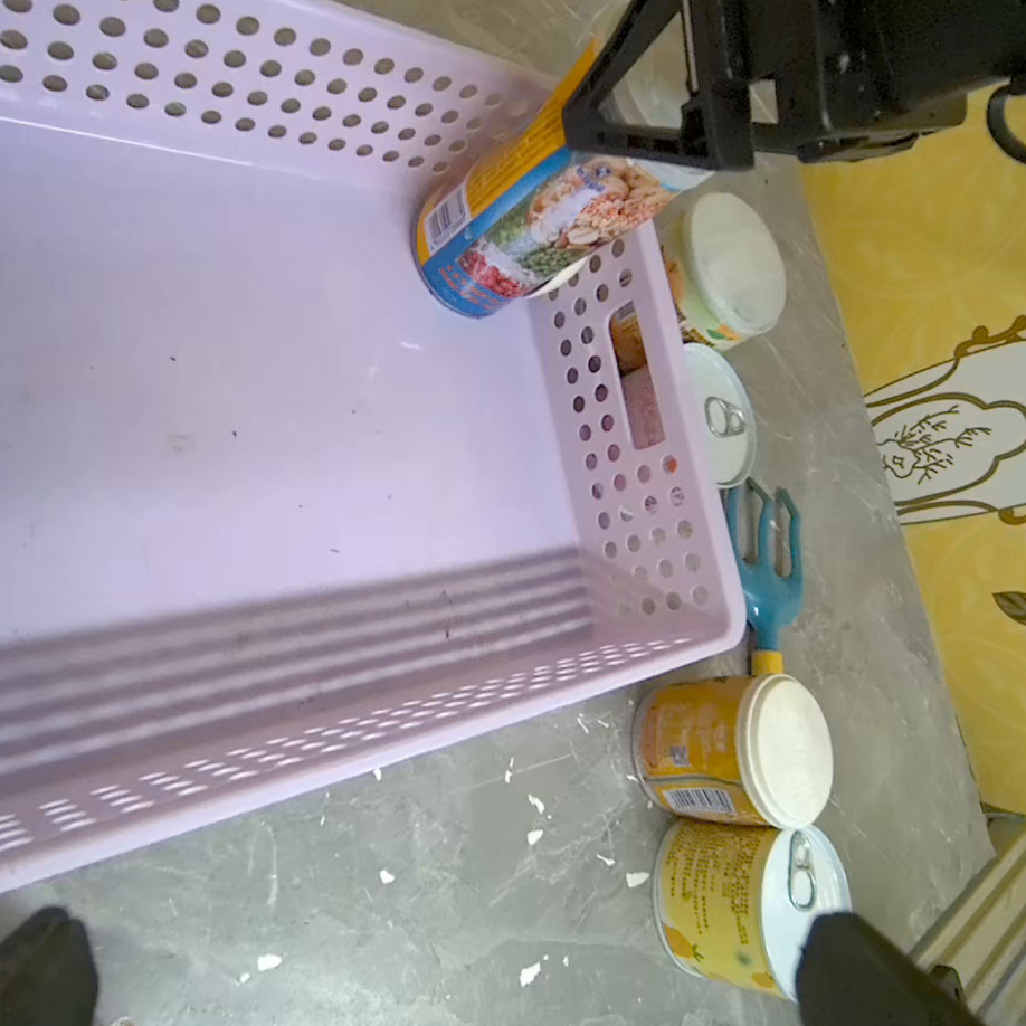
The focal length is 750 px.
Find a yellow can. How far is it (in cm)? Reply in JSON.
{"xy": [730, 741], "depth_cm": 35.0}
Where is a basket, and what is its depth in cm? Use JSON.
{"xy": [178, 528], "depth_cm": 28.9}
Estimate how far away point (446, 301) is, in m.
0.38
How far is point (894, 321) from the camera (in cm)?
67.6
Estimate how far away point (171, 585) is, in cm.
28.3
